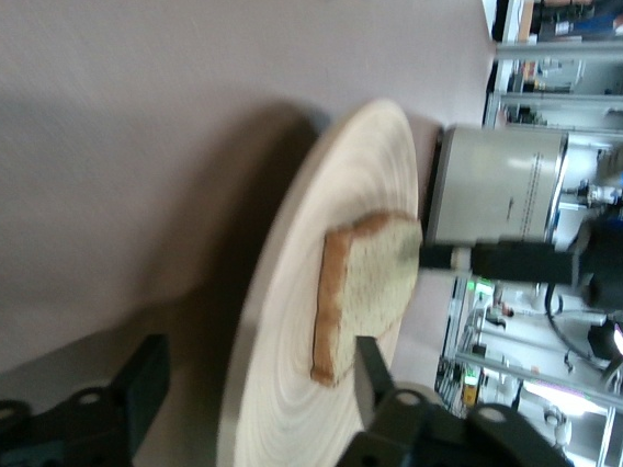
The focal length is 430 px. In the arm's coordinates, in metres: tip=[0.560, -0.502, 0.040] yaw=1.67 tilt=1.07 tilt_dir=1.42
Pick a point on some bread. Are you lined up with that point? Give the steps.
Bread: pixel (370, 255)
Spot straight below the gripper: (255, 367)
Error right in the picture ~ 0.140 m
Error up in the picture ~ -0.008 m (measured in the arm's xy plane; from this camera angle, the point appears above the landing spot)
Picture right, in the arm's axes = (cos(yaw), sin(yaw)) = (cos(1.67), sin(1.67)) = (-0.099, 0.995)
Picture up, in the arm's axes = (-sin(yaw), cos(yaw)) = (-0.995, -0.099)
Move = error right * picture right + error up * picture up = 0.140 * (-0.099, 0.995) + (-0.008) * (-0.995, -0.099) = (-0.006, 0.140) m
New position = tip + move = (0.560, -0.502) + (-0.006, 0.140) = (0.554, -0.362) m
Length of the move = sqrt((-0.006)**2 + 0.140**2) = 0.140 m
Lined up (within 0.02 m)? 0.140 >= 0.02, so no
